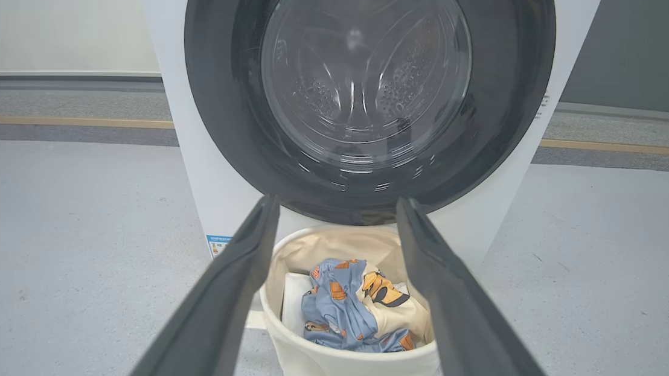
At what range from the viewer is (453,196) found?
1.629 feet

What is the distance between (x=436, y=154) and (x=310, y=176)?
0.21 m

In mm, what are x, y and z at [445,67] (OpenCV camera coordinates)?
(159, -172, 407)

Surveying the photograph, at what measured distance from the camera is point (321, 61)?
0.44 metres

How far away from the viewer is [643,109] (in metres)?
1.37

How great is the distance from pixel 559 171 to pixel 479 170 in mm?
945

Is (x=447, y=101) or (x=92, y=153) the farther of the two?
(x=92, y=153)

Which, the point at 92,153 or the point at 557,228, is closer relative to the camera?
the point at 557,228

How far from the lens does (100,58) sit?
135.1cm

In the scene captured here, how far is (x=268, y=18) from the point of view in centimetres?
38.5

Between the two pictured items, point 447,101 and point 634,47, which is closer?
point 447,101

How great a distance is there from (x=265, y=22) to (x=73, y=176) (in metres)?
1.12

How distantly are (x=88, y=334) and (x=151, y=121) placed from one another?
826 millimetres

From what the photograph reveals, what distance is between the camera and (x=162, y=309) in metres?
0.68

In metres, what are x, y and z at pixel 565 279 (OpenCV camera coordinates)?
(0.597, 0.239, 0.739)

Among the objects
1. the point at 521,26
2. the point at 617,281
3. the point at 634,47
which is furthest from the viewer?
the point at 634,47

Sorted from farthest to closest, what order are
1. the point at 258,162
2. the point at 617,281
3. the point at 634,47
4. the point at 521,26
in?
the point at 634,47, the point at 617,281, the point at 258,162, the point at 521,26

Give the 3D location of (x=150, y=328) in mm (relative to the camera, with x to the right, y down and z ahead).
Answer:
(-385, 295, 643)

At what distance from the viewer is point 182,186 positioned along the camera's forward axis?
1.04 m

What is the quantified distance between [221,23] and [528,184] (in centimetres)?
110.7

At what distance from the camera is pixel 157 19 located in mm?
395

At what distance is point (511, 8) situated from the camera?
33.1 centimetres

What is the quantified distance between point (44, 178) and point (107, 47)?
643 millimetres
